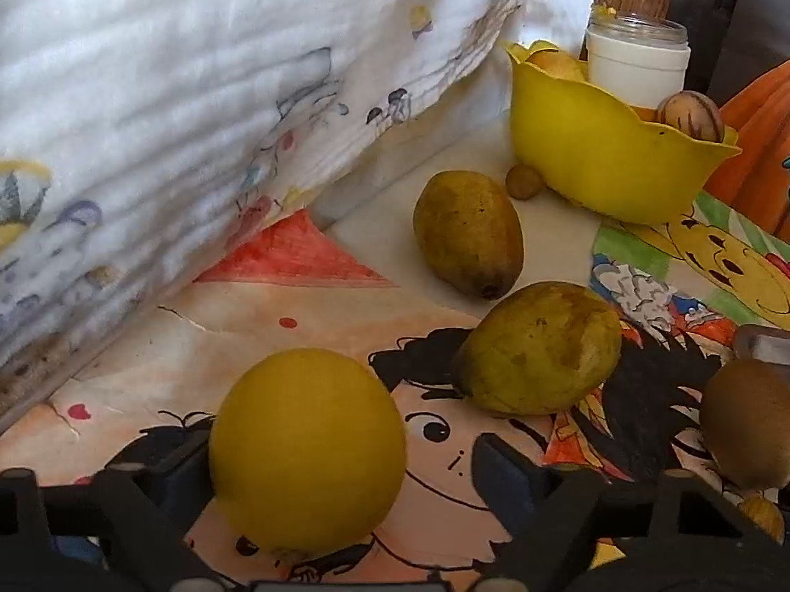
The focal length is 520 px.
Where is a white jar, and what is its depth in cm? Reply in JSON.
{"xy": [637, 55], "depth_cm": 28.6}
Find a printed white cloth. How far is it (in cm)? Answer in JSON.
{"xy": [70, 61], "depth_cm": 7.1}
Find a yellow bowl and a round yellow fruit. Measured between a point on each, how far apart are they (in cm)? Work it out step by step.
Yellow bowl: at (622, 166), depth ≈ 31.2 cm
Round yellow fruit: at (307, 444), depth ≈ 11.1 cm
Offset across the image ≈ 23.8 cm
Depth offset = 31.2 - 11.1 = 20.1 cm
Total distance = sqrt(offset across the image^2 + depth offset^2) = sqrt(23.8^2 + 20.1^2) = 31.2 cm
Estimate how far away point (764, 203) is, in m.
0.587
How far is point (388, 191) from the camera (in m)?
0.325
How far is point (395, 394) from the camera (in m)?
0.202
